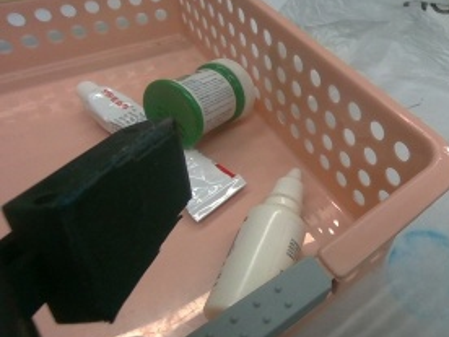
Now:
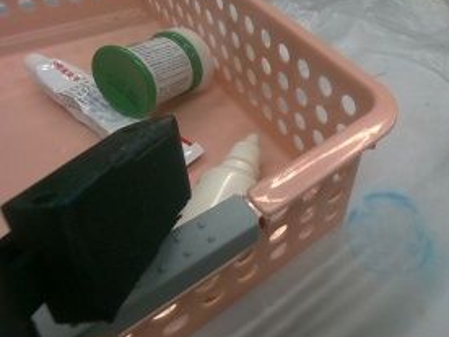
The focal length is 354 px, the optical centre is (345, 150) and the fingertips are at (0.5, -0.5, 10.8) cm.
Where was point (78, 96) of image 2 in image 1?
[126, 124]
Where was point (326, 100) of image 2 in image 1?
[377, 143]
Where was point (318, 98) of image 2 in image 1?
[367, 141]
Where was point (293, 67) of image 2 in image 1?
[343, 108]
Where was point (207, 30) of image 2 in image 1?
[251, 62]
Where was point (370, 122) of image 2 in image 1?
[431, 179]
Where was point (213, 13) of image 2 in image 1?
[260, 48]
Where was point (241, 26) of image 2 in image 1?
[289, 64]
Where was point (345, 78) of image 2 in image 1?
[400, 126]
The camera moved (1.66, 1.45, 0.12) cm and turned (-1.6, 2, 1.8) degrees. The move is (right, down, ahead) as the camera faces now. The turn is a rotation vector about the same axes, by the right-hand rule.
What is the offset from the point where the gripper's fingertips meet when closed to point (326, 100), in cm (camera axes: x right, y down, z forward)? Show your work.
Same point in image 1: (377, 143)
Lens distortion: small
With the camera's turn undone = (377, 143) rotated by (1.6, -2, -1.8) degrees = (364, 132)
Parallax in x = 364 - 326 = 38 px
Pixels from centre = 364 - 345 = 19 px
Depth = (focal length · move right - pixels from centre · move ahead) / parallax = (354 · 1.66 - 19 · 0.12) / 38 = (587.64 - 2.28) / 38 = 585.36 / 38 = 15.4 cm
Right of the camera = (x - centre x) · depth / focal length = (326 - 345) · 15.4 / 354 = -0.8 cm
Down from the camera = (y - centre y) · depth / focal length = (100 - 150) · 15.4 / 354 = -2.2 cm
From the fingertips = (right, down, depth) - fingertips = (-0.8, -2.2, 15.4) - (0.5, -0.5, 10.8) = (-1.3, -1.7, 4.6) cm
Between the fingers? no
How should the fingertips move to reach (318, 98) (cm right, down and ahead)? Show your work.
Same point in image 1: (367, 141)
Lens distortion: small
With the camera's turn undone = (367, 141) rotated by (1.6, -2, -1.8) degrees = (354, 131)
Parallax in x = 354 - 318 = 36 px
Pixels from centre = 354 - 345 = 9 px
Depth = (focal length · move right - pixels from centre · move ahead) / parallax = (354 · 1.66 - 9 · 0.12) / 36 = (587.64 - 1.08) / 36 = 586.56 / 36 = 16.3 cm
Right of the camera = (x - centre x) · depth / focal length = (318 - 345) · 16.3 / 354 = -1.2 cm
Down from the camera = (y - centre y) · depth / focal length = (98 - 150) · 16.3 / 354 = -2.4 cm
From the fingertips = (right, down, depth) - fingertips = (-1.2, -2.4, 16.3) - (0.5, -0.5, 10.8) = (-1.7, -1.9, 5.5) cm
Between the fingers? no
